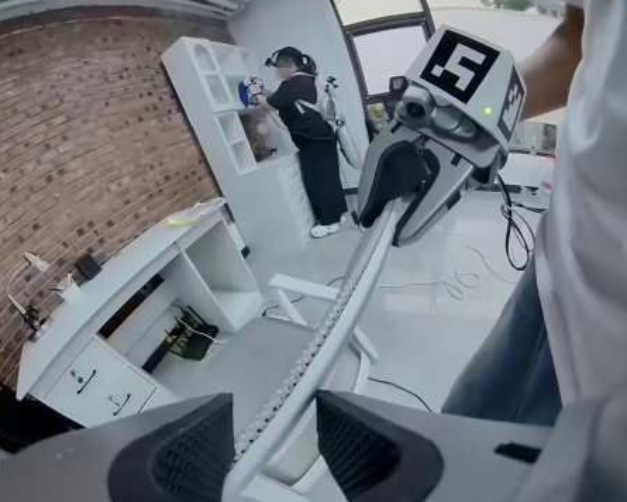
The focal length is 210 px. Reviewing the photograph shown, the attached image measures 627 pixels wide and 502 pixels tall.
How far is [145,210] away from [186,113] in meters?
0.847

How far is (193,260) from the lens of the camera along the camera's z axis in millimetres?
1376

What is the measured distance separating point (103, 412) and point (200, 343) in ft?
2.411

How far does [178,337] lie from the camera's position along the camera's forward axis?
118.7 cm

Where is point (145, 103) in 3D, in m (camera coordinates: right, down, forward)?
(-1.097, -1.102, 1.075)

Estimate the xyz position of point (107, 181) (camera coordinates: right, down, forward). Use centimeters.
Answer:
(-118.0, -47.4, 88.9)

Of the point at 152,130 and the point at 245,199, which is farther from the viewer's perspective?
the point at 245,199

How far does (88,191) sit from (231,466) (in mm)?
1475

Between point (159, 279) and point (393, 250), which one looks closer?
point (159, 279)

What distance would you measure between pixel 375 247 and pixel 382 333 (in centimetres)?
100.7

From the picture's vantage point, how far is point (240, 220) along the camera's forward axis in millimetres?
1850

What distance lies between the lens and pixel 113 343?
76.7 centimetres

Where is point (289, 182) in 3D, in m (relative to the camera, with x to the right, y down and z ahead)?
(-0.172, -0.526, 1.608)

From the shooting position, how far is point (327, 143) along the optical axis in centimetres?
171.6

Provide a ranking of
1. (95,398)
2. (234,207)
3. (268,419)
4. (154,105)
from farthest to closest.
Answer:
1. (234,207)
2. (154,105)
3. (95,398)
4. (268,419)

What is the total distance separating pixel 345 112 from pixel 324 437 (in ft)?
9.014

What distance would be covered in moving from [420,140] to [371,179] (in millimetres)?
63

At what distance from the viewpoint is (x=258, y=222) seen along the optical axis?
1.797 metres

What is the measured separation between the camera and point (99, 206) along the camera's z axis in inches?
33.26

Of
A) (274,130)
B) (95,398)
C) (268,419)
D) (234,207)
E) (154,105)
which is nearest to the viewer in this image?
(268,419)

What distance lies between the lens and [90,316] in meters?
0.440

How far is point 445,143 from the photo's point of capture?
0.174 meters
